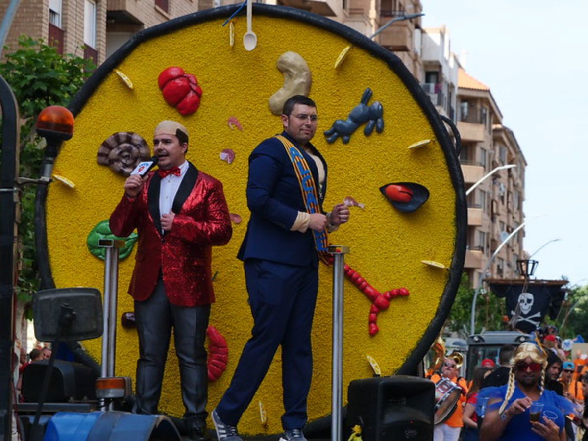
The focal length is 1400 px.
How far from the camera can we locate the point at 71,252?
7090 millimetres

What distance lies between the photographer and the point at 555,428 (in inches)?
324

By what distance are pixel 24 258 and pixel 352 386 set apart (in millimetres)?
9840

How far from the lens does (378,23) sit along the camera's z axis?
2768 inches

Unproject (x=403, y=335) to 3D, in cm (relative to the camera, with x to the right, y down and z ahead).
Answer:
(54, 57, 695)

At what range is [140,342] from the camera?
6668 mm

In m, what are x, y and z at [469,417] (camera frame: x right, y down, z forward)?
(1.53, 1.71, 12.20)

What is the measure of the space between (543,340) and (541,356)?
1280cm

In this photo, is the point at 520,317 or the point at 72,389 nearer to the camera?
the point at 72,389

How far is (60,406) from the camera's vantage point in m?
5.78

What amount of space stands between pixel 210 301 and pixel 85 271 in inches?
33.2

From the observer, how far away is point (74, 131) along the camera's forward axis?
280 inches

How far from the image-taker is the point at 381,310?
22.8ft

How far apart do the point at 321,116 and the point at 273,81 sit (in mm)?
298

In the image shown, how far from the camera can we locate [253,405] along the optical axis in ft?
22.5

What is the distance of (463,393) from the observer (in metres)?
15.1

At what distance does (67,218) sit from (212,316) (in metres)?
0.90

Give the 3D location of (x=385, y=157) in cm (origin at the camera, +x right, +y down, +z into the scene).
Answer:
(46, -31, 701)

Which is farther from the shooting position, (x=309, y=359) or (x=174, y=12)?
(x=174, y=12)

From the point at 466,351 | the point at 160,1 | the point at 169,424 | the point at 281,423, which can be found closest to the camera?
the point at 169,424

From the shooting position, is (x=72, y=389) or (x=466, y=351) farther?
(x=466, y=351)

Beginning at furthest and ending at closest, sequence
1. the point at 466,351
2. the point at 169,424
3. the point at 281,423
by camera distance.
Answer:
the point at 466,351
the point at 281,423
the point at 169,424

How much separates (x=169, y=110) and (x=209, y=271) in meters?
0.94
